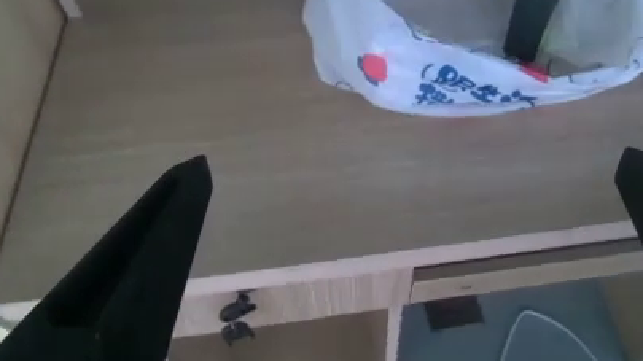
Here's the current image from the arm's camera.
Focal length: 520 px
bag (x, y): (475, 16)
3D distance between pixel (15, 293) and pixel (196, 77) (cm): 23.6
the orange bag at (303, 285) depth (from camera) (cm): Not visible
